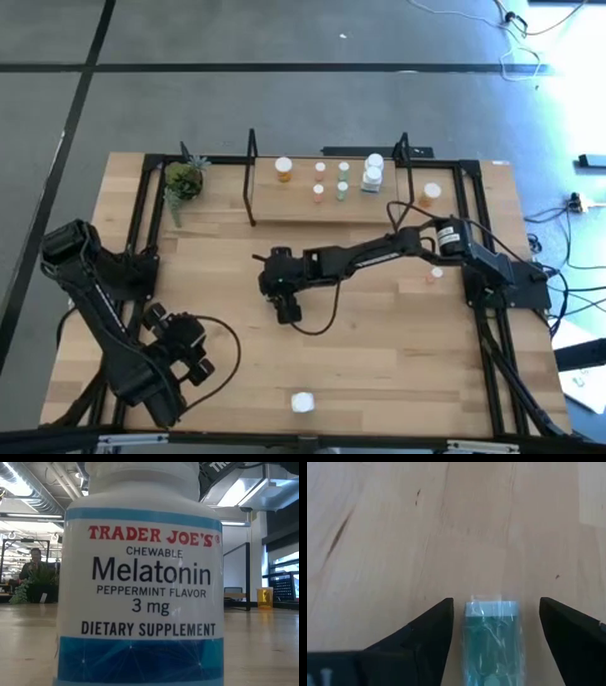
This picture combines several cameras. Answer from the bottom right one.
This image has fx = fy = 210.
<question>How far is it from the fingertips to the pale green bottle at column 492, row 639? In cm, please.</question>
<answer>Measured from the fingertips, the pale green bottle at column 492, row 639 is 1.7 cm away.</answer>
